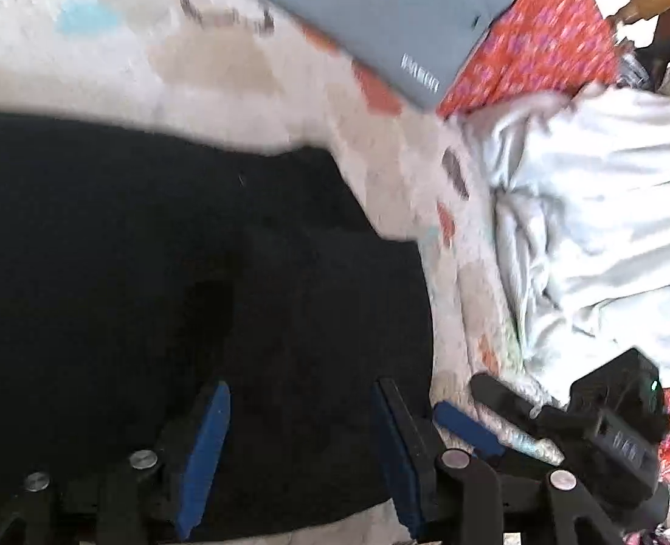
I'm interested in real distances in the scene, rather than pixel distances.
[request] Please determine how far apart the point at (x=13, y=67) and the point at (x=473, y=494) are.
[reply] ~30.3 centimeters
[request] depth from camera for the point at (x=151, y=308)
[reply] Approximately 15.7 centimeters.
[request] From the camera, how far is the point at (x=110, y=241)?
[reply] It's 15.3 centimeters away.
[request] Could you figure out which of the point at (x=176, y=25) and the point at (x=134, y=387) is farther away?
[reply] My answer is the point at (x=176, y=25).
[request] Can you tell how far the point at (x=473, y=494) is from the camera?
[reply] 6.3 centimeters, roughly.
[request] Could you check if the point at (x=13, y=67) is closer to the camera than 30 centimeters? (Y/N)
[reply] Y
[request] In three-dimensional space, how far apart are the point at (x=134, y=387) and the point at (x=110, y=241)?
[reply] Best guess: 6.8 centimeters.
